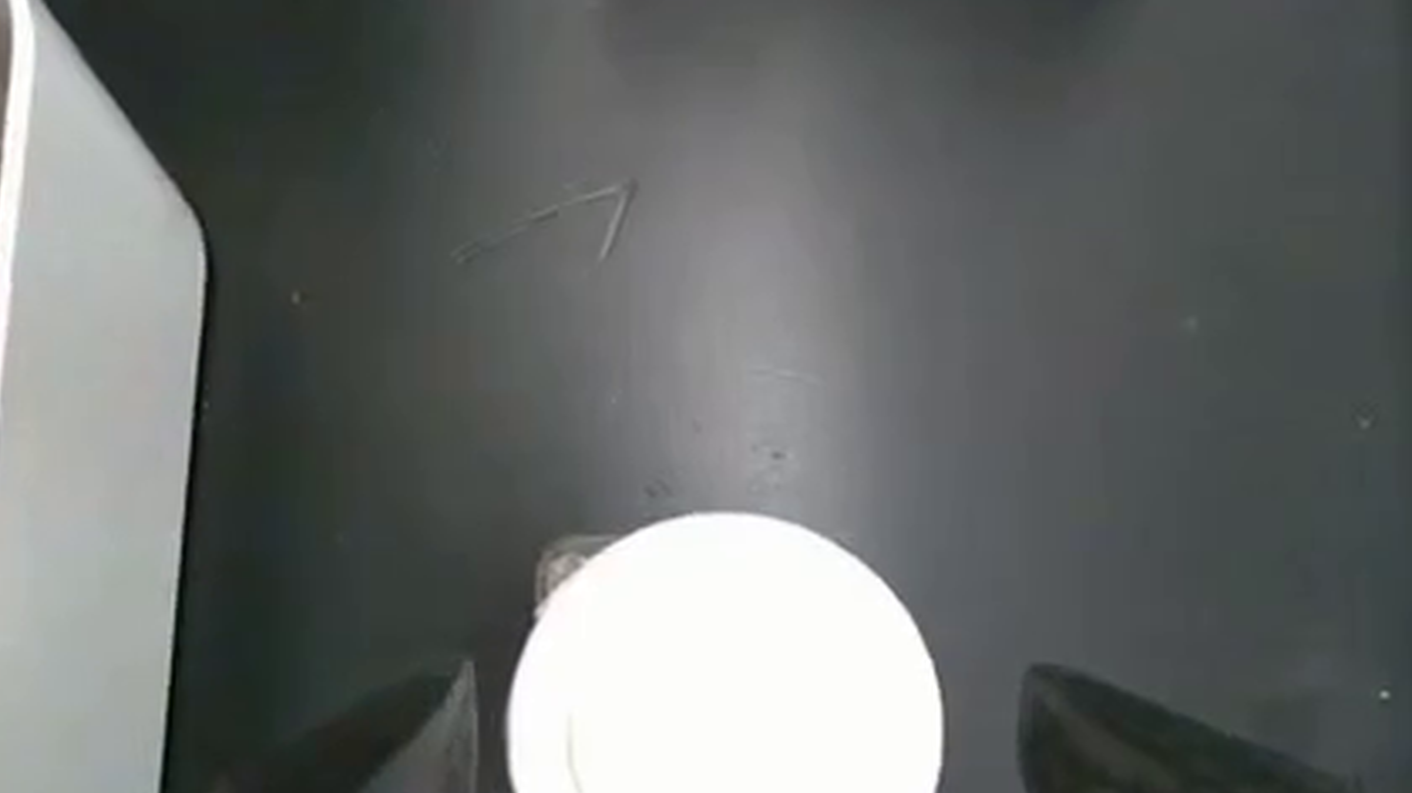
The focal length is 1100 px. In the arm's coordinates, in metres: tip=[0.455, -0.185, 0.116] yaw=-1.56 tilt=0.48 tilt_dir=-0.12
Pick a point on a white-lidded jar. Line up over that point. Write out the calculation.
White-lidded jar: at (721, 730)
Going straight down, the gripper lands at: (746, 699)
Gap right in the image ~ -0.002 m
Gap up in the image ~ -0.003 m
Image right, in the arm's axes = (cos(yaw), sin(yaw)) = (cos(-1.56), sin(-1.56)) = (0.011, -1.000)
Image up, in the arm's axes = (-sin(yaw), cos(yaw)) = (1.000, 0.011)
Move = gap right * image right + gap up * image up = -0.002 * (0.011, -1.000) + (-0.003) * (1.000, 0.011) = (-0.003, 0.002) m
Target = tip + move = (0.455, -0.185) + (-0.003, 0.002) = (0.452, -0.183) m
Distance to move = sqrt((-0.003)**2 + 0.002**2) = 0.004 m
Lined up before moving (within 0.02 m)? 0.004 < 0.02, so yes
